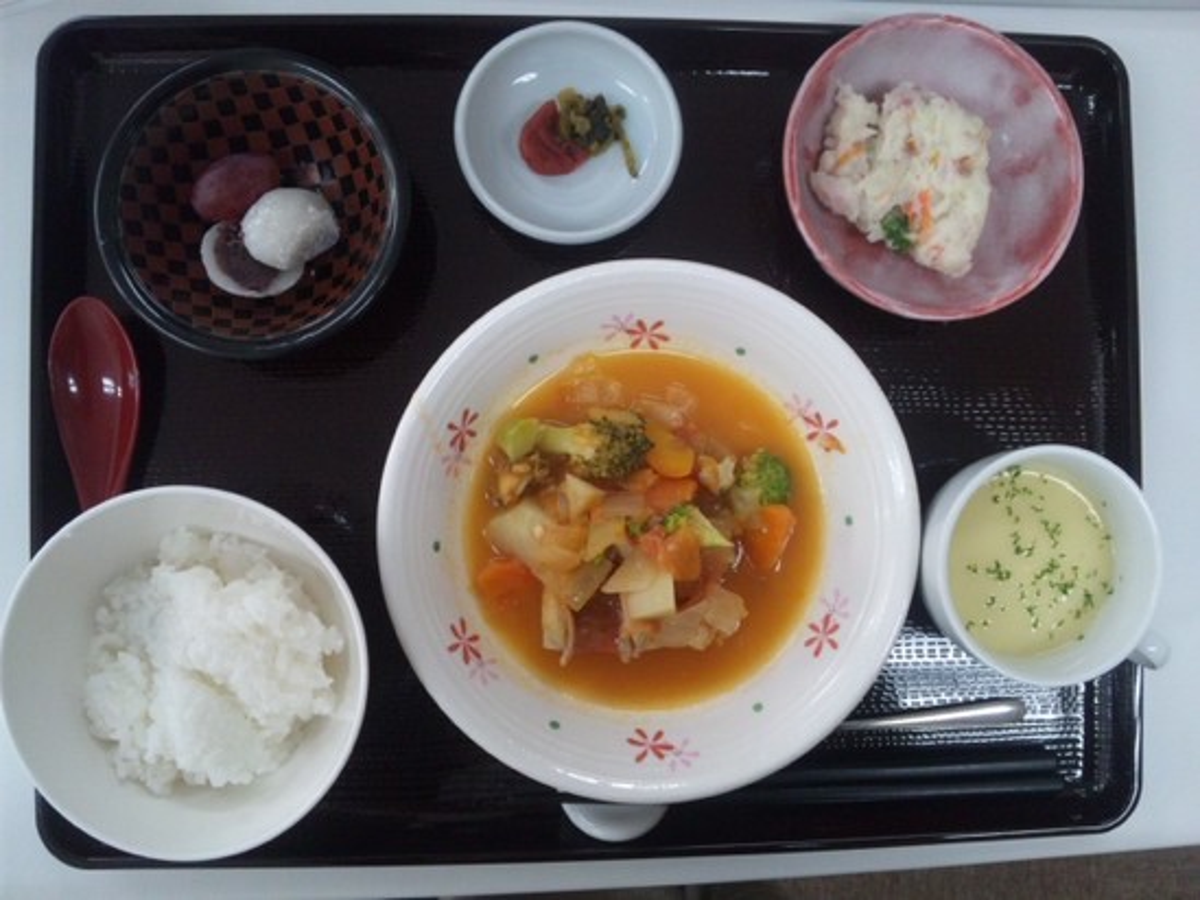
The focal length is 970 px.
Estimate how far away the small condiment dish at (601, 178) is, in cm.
40.2
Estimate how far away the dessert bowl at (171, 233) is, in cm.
38.0
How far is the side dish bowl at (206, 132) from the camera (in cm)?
38.0
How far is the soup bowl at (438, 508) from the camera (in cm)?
39.0
